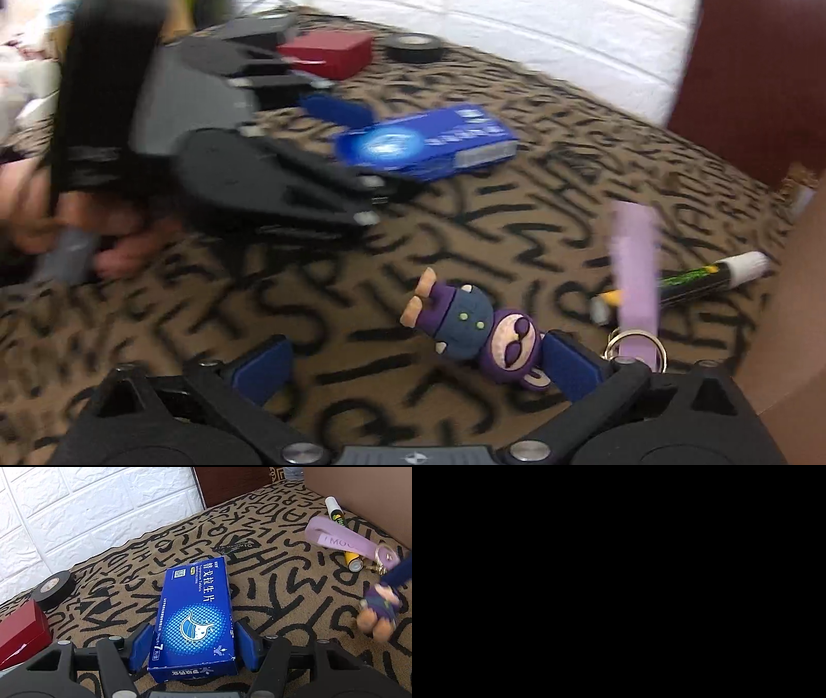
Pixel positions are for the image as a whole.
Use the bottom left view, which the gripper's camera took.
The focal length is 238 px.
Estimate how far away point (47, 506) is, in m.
0.323
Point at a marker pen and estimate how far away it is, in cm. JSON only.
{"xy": [338, 517], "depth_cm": 23.0}
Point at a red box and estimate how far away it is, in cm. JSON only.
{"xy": [18, 639], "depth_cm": 17.6}
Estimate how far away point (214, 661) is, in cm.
11.9
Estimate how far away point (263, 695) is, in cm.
6.2
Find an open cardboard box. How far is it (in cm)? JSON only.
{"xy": [360, 473], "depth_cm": 22.6}
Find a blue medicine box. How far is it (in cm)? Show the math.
Pixel: (196, 608)
Endpoints: (154, 623), (232, 615)
Apparent size = √((232 − 154)² + (623 − 615)²) = 78 px
Physical size ≈ 5.0 cm
Depth = focal length × physical size / apparent size = 238 × 5.0 / 78 = 15.3 cm
